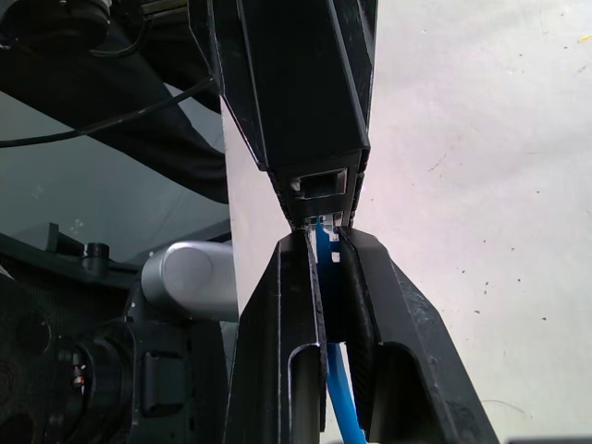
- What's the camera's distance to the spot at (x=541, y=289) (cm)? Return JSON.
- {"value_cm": 16.7}
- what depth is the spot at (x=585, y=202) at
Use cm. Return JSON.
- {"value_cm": 17.2}
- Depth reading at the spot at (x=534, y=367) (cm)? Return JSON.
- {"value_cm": 15.7}
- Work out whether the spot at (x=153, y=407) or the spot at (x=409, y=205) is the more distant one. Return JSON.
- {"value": "spot at (x=153, y=407)"}
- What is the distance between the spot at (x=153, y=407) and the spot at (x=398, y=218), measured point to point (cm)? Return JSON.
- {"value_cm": 21.8}
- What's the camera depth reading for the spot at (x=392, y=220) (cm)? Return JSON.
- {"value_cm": 20.8}
